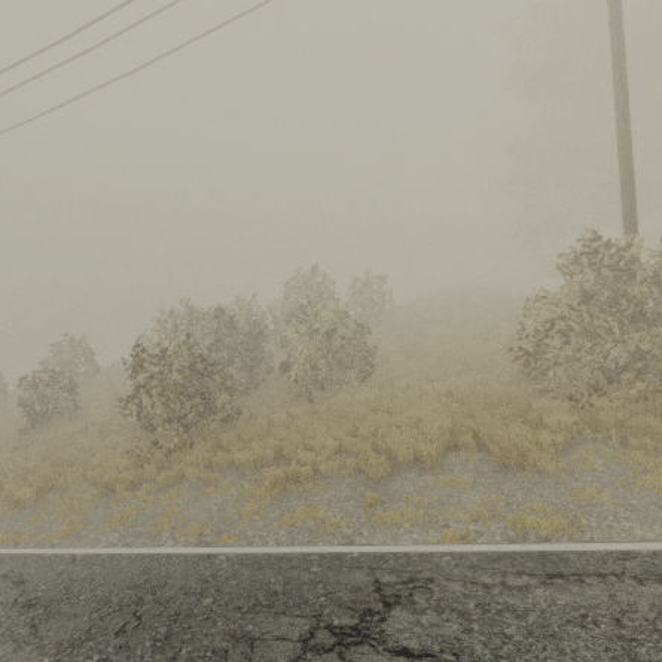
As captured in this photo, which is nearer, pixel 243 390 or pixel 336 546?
pixel 336 546

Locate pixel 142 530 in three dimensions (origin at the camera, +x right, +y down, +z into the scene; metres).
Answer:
(-3.71, 3.93, 8.79)

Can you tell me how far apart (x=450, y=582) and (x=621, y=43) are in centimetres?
1084

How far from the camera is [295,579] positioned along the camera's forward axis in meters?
6.45

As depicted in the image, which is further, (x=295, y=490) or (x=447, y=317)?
(x=447, y=317)

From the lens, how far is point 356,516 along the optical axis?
8.09 meters

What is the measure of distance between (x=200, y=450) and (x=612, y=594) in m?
8.84

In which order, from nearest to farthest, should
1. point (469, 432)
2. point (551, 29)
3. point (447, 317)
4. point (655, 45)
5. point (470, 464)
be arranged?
point (470, 464)
point (469, 432)
point (447, 317)
point (655, 45)
point (551, 29)

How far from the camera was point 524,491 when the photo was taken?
26.4 feet

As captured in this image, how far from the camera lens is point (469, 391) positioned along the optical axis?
12289 millimetres

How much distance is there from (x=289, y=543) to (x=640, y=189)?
30.7 meters

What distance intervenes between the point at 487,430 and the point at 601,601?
4.74 meters

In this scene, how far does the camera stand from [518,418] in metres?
10.1

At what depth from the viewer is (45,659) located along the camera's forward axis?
18.2ft

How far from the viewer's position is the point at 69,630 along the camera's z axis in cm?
603

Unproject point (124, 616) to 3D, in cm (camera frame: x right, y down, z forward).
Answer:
(-288, 399, 615)

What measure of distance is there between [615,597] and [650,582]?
497 millimetres

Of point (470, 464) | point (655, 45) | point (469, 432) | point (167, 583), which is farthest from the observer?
point (655, 45)

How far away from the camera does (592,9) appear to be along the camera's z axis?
89.7 ft

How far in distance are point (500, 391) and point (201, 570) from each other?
7.63 metres

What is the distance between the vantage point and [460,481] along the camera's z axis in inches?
338
